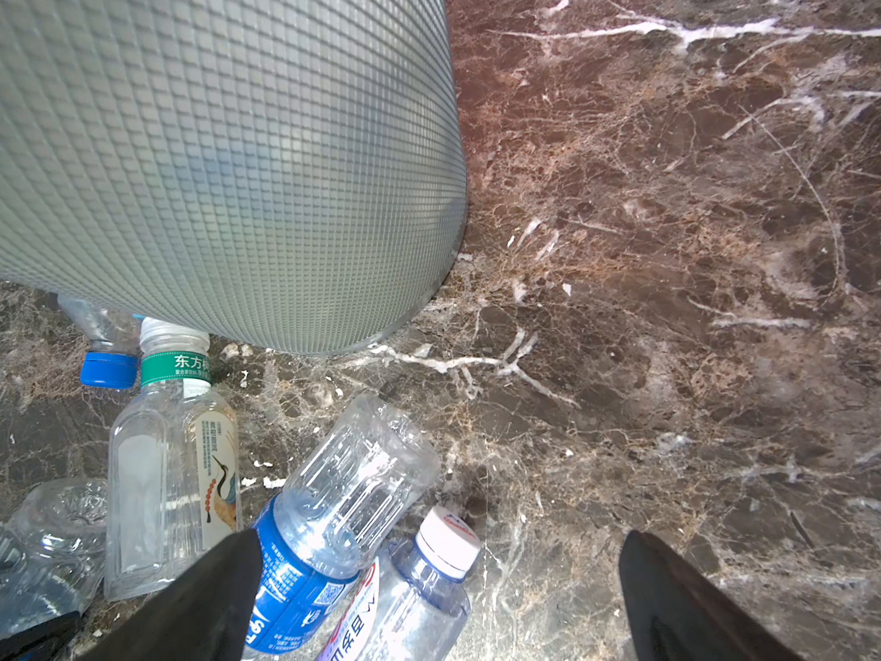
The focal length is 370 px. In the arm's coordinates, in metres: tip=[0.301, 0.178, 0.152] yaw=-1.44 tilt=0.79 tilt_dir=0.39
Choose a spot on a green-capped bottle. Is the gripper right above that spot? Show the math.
Green-capped bottle: pixel (172, 448)
Spot straight below the gripper: (492, 497)
Gap right in the picture ≈ -0.182 m
Gap up in the picture ≈ 0.029 m
Picture right, in the arm's axes = (cos(yaw), sin(yaw)) = (cos(-1.44), sin(-1.44)) = (0.130, -0.991)
Picture up, in the arm's axes = (-sin(yaw), cos(yaw)) = (0.991, 0.130)
Move = gap right · picture right + gap up · picture up = -0.182 · (0.130, -0.991) + 0.029 · (0.991, 0.130) = (0.005, 0.184) m
New position = tip + move = (0.301, 0.178) + (0.005, 0.184) = (0.306, 0.362) m
Distance to move = √(0.005² + 0.184²) = 0.184 m
Lined up (within 0.02 m)? 0.184 ≥ 0.02, so no
